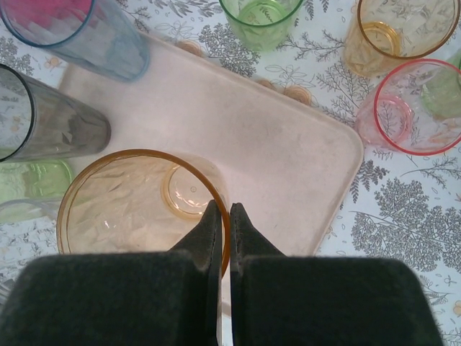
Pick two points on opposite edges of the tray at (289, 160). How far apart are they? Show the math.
True span: about 38.9 cm
Edges: (60, 84), (345, 194)
Apparent span = sqrt((345 - 60)^2 + (194 - 84)^2) = 305 px
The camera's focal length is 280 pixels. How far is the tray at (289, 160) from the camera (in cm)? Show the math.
Distance = focal length * true span / apparent span = 280 * 38.9 / 305 = 35.7 cm
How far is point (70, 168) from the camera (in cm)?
37.1
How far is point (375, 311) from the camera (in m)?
0.031
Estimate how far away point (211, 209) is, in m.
0.129
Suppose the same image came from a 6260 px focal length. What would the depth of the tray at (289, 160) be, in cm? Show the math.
Distance = focal length * true span / apparent span = 6260 * 38.9 / 305 = 798.4 cm
